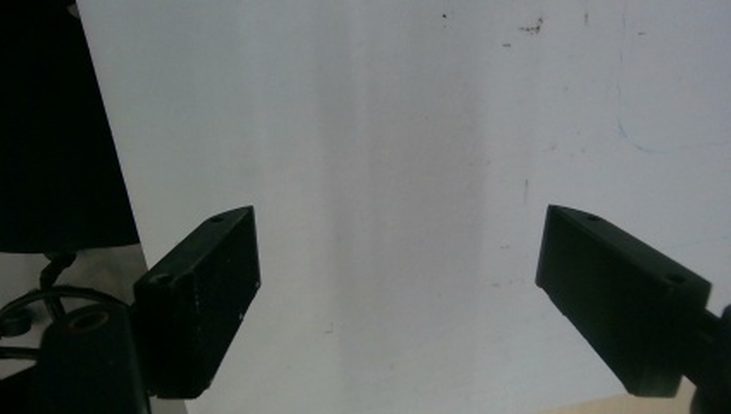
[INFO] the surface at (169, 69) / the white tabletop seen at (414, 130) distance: 13.7 cm
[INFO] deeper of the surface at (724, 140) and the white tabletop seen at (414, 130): the surface at (724, 140)
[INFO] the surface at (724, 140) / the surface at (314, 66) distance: 28.2 cm
